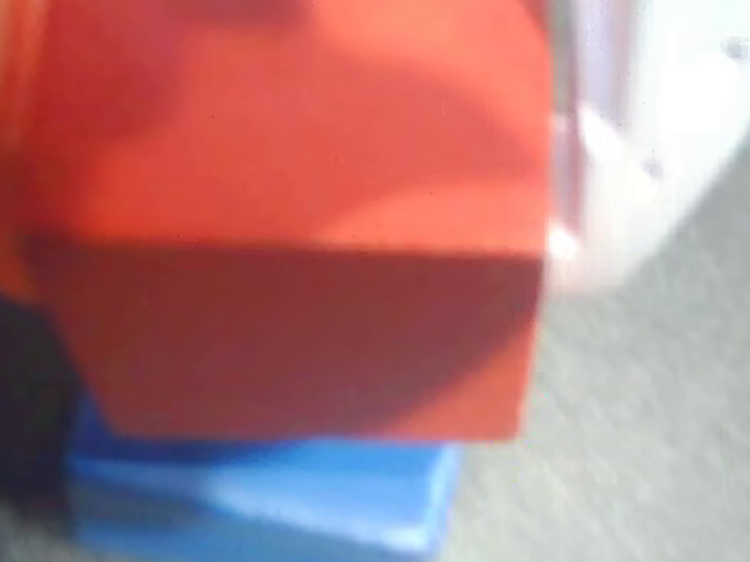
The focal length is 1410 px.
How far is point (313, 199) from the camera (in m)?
0.071
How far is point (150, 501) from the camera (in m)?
0.097
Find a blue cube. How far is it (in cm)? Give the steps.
Location: (330, 518)
Opposite edges: (70, 487), (444, 529)
Size in the image = sqrt((444 - 70)^2 + (529 - 487)^2) = 376 px
Physical size ≈ 2.6 cm
Distance = focal length * physical size / size in the image = 1410 * 2.6 / 376 = 9.8 cm
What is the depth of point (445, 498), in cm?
9.9
